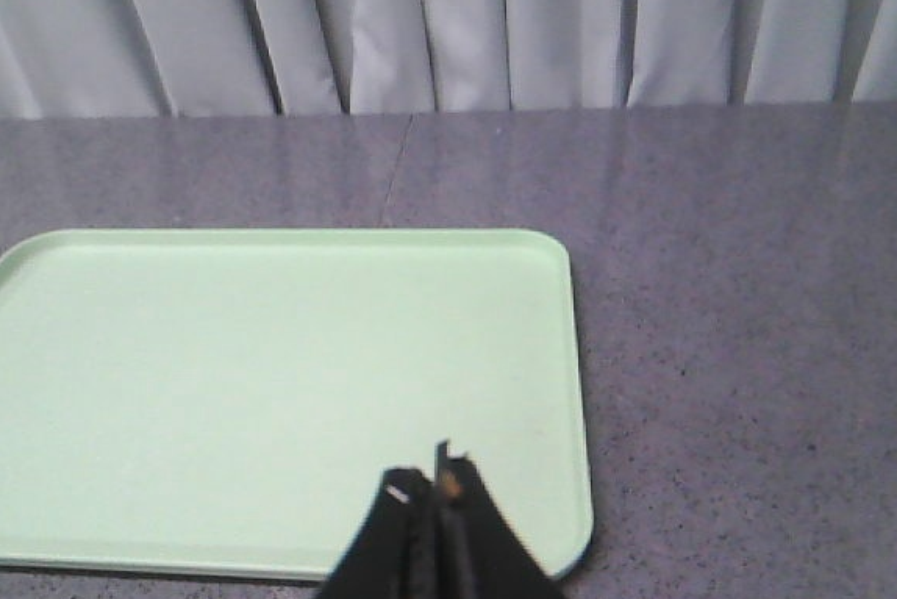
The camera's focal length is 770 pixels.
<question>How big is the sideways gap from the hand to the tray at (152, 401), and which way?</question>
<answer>5.7 in left.</answer>
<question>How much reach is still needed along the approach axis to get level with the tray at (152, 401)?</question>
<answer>10.4 in.</answer>
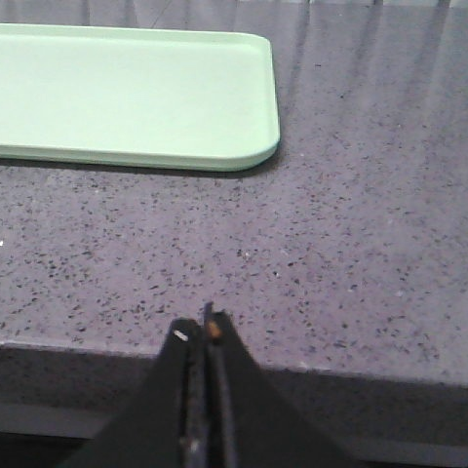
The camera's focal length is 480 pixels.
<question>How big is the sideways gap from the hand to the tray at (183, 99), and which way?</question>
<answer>0.5 in left.</answer>
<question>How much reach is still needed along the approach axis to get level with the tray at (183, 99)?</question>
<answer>11.0 in.</answer>
